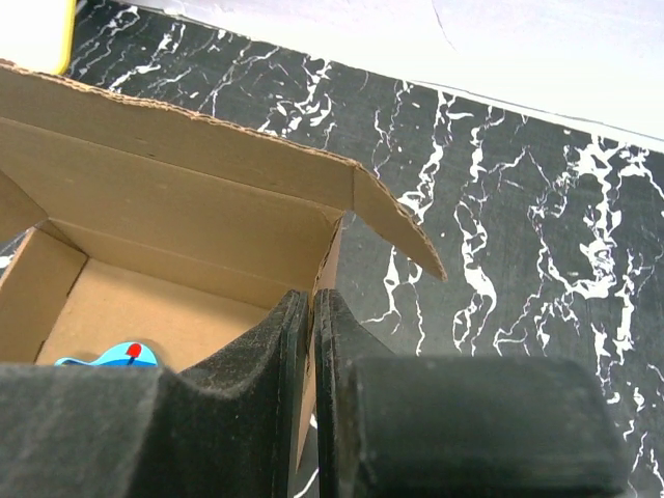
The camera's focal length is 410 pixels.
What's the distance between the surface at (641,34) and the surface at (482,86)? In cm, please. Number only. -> 11.8
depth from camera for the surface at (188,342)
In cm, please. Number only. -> 26.8
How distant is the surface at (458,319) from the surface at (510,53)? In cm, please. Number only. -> 24.2
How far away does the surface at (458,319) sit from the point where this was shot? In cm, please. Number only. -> 27.8
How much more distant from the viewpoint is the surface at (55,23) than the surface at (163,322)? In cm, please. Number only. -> 6.3
